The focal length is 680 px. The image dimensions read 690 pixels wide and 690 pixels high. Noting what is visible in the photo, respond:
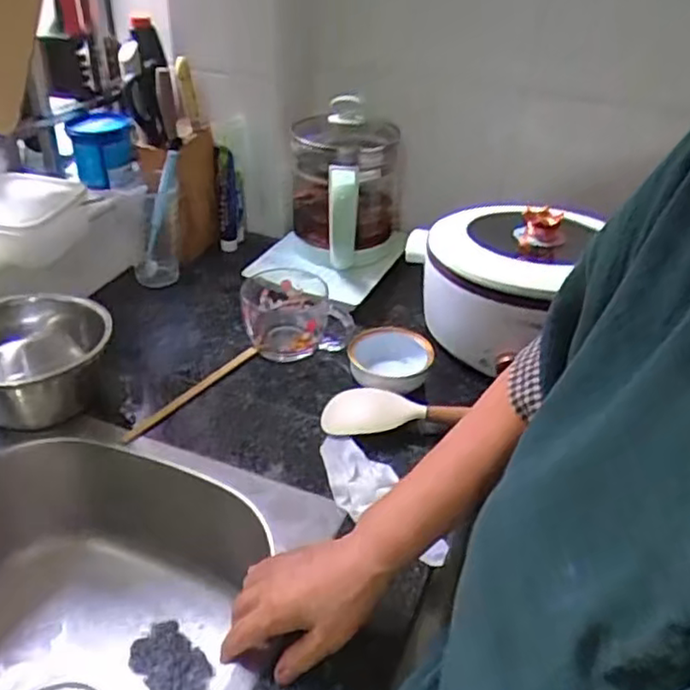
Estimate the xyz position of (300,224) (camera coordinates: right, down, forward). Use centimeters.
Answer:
(-6.5, -17.5, 97.8)

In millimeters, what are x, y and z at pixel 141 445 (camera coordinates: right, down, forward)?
(-213, 105, 708)

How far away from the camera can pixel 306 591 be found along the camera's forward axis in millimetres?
497

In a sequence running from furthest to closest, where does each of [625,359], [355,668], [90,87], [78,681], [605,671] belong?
[90,87] > [78,681] > [355,668] > [625,359] > [605,671]

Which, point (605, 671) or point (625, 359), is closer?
point (605, 671)

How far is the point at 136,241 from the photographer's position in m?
0.955

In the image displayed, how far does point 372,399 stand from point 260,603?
293 mm

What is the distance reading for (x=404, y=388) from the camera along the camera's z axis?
0.773m

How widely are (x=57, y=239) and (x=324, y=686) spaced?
1.944ft

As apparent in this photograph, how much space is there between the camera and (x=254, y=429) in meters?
0.746

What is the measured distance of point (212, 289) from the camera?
987mm

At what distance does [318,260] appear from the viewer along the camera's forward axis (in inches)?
38.42

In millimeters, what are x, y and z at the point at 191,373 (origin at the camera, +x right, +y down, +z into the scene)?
(-190, 35, 839)

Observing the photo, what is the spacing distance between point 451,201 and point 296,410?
0.547m

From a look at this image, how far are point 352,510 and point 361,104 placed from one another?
1.866 feet

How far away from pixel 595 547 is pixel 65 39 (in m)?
0.930

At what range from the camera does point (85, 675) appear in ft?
2.262

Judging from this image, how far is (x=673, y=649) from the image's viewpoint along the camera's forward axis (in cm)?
22.2

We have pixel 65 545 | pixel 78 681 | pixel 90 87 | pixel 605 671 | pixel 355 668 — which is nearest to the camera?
pixel 605 671

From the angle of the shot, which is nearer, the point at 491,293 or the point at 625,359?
the point at 625,359

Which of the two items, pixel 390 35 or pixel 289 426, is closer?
pixel 289 426

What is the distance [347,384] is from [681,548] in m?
0.591

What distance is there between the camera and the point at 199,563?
79.3 centimetres
